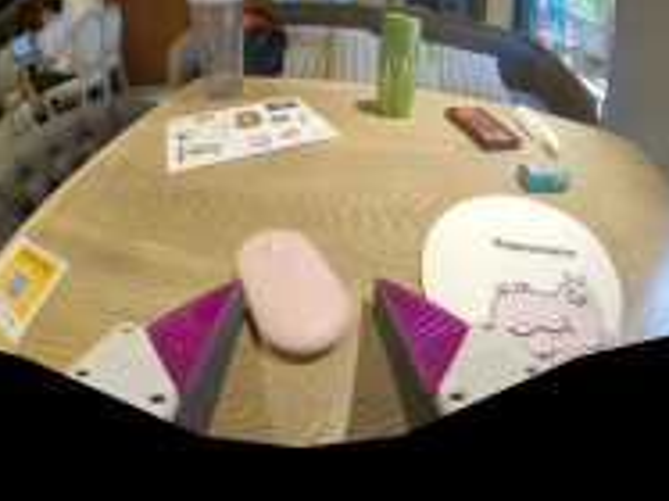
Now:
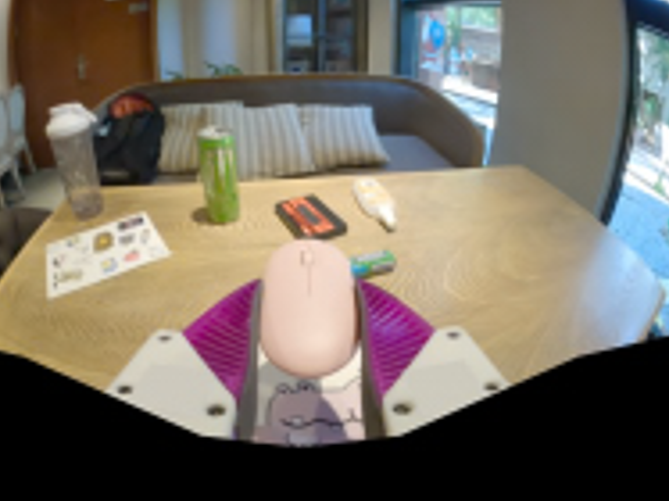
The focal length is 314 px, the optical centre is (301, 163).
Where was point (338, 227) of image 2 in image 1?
[514, 139]
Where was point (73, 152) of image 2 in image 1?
[221, 21]
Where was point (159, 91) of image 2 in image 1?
[281, 10]
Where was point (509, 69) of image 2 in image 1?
[622, 52]
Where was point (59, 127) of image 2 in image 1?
out of view
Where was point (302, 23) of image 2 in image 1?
out of view
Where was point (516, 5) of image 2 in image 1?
out of view
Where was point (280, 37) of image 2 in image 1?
out of view
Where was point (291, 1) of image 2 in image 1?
out of view
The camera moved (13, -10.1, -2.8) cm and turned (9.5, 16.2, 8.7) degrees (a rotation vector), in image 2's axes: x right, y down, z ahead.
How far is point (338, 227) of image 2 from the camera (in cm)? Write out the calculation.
In image 1: (514, 139)
Lens distortion: too large to triangulate
Estimated depth ~ 47.4 cm
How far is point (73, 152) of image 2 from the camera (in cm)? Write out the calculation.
In image 1: (221, 21)
Lens distortion: too large to triangulate
Estimated depth ~ 44.5 cm
